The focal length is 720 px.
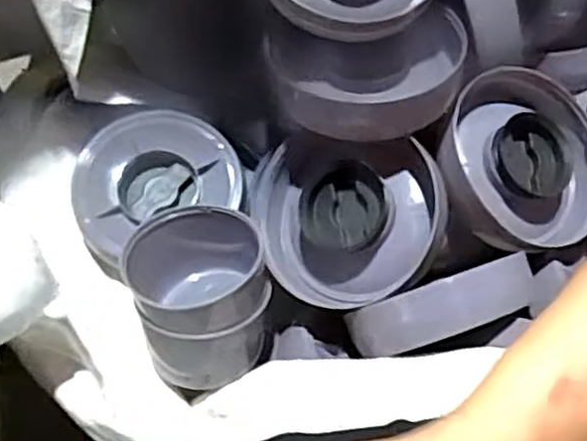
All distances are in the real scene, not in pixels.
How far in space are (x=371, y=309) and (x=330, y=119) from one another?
153mm

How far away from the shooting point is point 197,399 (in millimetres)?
633

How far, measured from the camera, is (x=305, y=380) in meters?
0.56

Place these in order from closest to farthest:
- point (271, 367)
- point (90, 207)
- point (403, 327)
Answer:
point (403, 327) → point (271, 367) → point (90, 207)

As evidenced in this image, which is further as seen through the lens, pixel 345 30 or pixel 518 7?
pixel 518 7

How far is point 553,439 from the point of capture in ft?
0.88

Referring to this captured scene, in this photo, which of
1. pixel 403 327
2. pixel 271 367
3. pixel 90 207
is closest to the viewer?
pixel 403 327

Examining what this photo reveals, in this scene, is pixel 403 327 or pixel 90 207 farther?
pixel 90 207

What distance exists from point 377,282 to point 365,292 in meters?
0.01

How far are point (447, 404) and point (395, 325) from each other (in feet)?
0.24

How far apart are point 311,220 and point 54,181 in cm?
31.6

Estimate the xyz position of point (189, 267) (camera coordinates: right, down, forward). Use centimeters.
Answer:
(-9.1, 4.3, 64.8)

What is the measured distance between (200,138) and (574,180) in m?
0.35

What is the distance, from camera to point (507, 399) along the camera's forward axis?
0.27 metres

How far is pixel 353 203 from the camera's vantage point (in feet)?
1.94

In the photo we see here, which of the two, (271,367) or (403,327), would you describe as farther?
(271,367)

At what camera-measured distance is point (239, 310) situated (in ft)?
1.89

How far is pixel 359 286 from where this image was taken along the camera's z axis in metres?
0.59

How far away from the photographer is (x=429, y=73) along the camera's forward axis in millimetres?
578

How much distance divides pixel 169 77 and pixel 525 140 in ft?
1.24

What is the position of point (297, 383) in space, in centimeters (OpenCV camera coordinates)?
(0.4, 12.8, 55.9)

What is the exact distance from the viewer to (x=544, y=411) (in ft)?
0.88

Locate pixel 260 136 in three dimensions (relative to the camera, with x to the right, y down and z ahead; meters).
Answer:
(-0.033, -0.089, 0.788)
